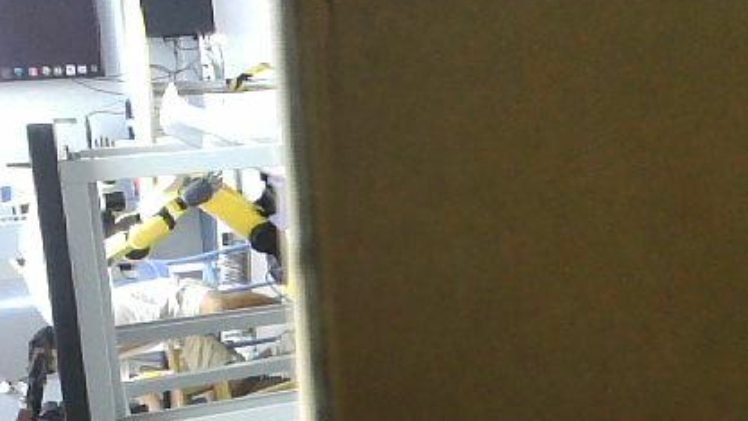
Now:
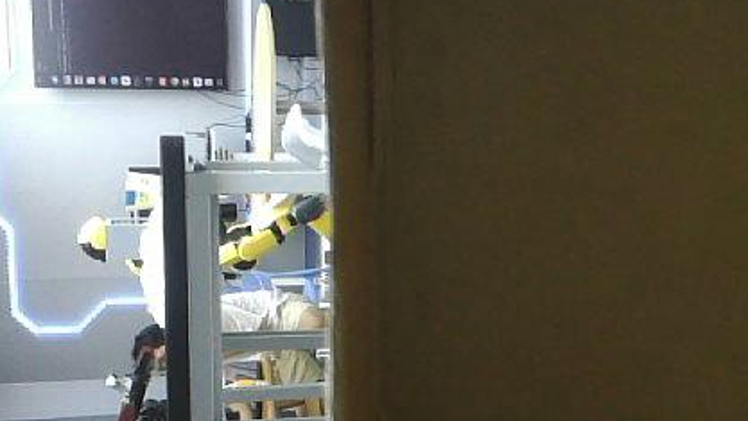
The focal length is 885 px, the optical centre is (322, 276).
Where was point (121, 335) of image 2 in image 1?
[15, 341]
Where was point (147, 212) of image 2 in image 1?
[26, 207]
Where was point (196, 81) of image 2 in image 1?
[69, 69]
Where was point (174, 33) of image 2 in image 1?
[41, 20]
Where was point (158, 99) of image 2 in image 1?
[30, 90]
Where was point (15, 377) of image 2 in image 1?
out of view
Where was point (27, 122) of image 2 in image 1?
out of view
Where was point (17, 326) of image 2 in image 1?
out of view
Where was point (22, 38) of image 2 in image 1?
out of view
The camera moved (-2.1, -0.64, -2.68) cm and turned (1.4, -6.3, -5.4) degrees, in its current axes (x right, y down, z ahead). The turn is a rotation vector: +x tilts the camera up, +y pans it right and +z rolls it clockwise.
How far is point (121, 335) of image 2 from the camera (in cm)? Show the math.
Match in image 1: (15, 341)
Lens distortion: small
With the camera's turn undone = (15, 341) rotated by (-1.4, 6.3, 5.4) degrees = (114, 337)
Parallax in x = 114 - 121 = -7 px, too small to triangulate
Depth ~ 574.5 cm
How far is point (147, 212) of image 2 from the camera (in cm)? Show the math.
Match in image 1: (26, 207)
Lens distortion: small
With the camera's turn undone = (26, 207) rotated by (-1.4, 6.3, 5.4) degrees = (138, 208)
Parallax in x = 138 - 147 = -9 px, too small to triangulate
Depth ~ 277.4 cm
